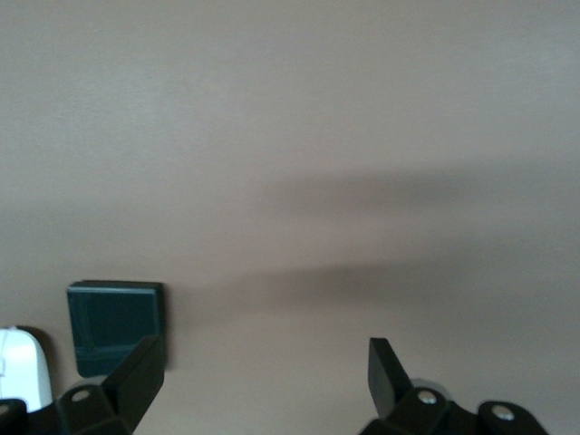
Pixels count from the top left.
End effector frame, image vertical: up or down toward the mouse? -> down
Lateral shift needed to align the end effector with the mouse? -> left by 21.3 cm
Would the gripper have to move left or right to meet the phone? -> left
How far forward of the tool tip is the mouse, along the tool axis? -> around 11.9 cm
